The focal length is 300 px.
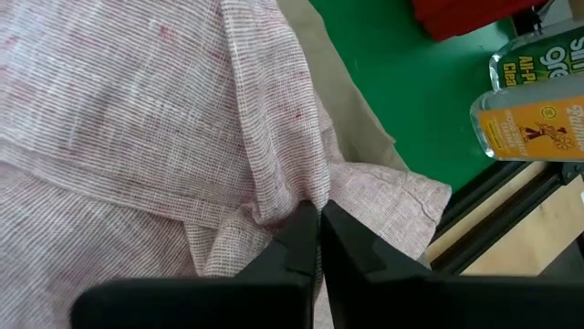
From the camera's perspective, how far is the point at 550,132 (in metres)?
0.291

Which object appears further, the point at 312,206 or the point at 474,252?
the point at 474,252

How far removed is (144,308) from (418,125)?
1.115ft

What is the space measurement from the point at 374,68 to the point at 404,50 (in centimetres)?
4.5

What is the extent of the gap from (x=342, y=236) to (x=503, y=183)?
0.369 m

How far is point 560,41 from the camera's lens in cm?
30.1

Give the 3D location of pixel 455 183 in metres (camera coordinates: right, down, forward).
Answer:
(0.193, 0.020, 0.348)

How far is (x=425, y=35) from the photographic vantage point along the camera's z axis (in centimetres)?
33.2

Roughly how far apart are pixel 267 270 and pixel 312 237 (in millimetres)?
18

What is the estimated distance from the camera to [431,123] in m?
0.336

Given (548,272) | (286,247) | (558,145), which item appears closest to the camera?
(286,247)

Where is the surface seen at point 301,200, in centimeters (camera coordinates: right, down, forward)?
(0.4, 1.3, 11.2)

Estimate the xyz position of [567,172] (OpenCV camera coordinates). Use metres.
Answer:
(0.350, 0.008, 0.373)

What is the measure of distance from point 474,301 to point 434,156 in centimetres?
33.5

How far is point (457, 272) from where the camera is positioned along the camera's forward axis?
12.78 inches

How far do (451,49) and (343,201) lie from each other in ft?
0.955

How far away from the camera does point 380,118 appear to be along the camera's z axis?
314 mm

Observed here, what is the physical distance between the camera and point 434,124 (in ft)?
1.106

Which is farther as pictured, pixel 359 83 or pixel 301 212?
pixel 359 83

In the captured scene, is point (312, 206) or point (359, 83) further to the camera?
point (359, 83)

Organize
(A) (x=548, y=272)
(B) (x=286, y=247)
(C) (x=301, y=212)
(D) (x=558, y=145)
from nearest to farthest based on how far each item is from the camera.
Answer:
(B) (x=286, y=247)
(C) (x=301, y=212)
(D) (x=558, y=145)
(A) (x=548, y=272)

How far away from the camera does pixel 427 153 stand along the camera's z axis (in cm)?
33.4

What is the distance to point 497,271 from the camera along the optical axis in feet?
1.199
